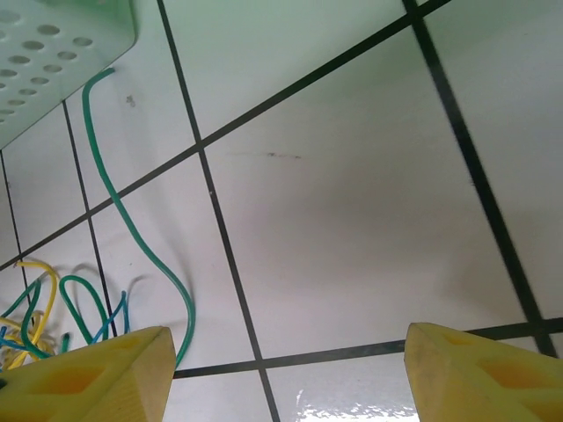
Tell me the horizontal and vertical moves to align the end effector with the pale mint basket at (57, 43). Left 10.8 cm, up 7.2 cm
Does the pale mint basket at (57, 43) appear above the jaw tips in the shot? Yes
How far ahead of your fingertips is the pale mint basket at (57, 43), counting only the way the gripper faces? 11.2 cm
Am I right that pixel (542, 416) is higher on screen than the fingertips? No
